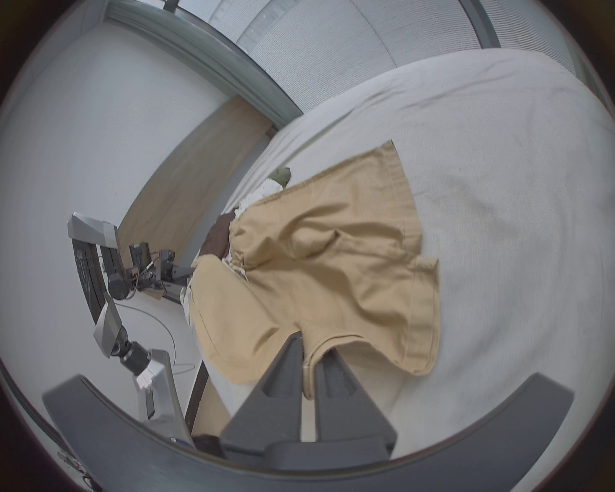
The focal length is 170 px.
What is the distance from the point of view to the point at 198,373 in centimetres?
90.8

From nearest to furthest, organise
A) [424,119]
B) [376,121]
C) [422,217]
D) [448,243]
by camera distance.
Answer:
[448,243] < [422,217] < [424,119] < [376,121]

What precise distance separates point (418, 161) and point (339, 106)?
660mm

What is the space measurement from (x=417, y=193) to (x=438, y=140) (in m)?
0.128

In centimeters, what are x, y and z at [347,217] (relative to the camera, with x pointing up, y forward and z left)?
(4.2, 23.6, -5.8)

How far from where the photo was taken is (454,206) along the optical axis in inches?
6.00

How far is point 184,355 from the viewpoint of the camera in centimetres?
87.1

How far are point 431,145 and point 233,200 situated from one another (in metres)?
0.930

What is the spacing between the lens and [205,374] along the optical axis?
0.939 meters

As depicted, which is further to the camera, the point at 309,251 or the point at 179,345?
the point at 179,345

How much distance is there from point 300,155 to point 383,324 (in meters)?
0.587

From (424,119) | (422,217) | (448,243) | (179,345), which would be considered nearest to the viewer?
(448,243)

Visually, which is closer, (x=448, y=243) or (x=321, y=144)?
(x=448, y=243)

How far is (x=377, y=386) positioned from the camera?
118 mm

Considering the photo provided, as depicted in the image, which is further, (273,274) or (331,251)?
(273,274)

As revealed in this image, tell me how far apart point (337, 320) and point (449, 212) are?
0.183m

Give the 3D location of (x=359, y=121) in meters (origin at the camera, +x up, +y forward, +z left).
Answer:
(0.365, 0.405, -0.154)

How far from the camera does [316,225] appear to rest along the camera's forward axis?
0.811 ft

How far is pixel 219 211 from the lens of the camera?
3.158 feet

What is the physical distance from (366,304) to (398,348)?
56 millimetres

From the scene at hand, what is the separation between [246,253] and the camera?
0.318 meters

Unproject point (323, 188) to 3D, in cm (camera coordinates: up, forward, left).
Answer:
(12.3, 34.1, -3.4)

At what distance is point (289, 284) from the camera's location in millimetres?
252
